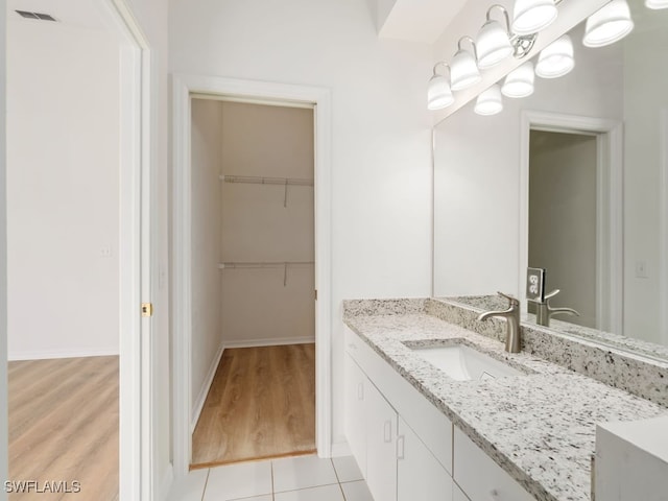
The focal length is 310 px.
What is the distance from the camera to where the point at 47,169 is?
3.18 metres

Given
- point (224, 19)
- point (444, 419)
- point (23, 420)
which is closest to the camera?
point (444, 419)

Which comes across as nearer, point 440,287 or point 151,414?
point 151,414

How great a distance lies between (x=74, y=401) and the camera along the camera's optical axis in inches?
92.6

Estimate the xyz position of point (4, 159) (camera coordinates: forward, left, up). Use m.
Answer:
(0.61, 0.64, 0.18)

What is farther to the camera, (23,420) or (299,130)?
(299,130)

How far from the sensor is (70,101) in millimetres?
3195

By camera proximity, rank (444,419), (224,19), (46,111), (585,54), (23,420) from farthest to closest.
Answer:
(46,111) > (23,420) > (224,19) > (585,54) > (444,419)

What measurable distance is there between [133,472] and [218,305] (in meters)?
2.18

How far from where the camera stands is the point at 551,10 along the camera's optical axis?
107cm

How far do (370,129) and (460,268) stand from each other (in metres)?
0.96

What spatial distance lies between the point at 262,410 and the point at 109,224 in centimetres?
258

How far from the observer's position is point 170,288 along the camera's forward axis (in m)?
1.64

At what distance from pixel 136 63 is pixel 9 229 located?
314 centimetres

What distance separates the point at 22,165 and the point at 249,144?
88.1 inches

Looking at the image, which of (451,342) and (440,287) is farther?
(440,287)

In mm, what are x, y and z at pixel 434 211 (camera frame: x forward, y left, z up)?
(1902, -614, 238)

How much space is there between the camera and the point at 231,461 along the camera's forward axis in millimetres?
1754

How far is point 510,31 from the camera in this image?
127 centimetres

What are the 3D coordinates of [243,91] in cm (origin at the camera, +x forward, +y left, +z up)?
(169, 49, 86)

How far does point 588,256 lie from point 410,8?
58.5 inches

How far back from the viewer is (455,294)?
67.9 inches

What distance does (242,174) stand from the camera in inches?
147
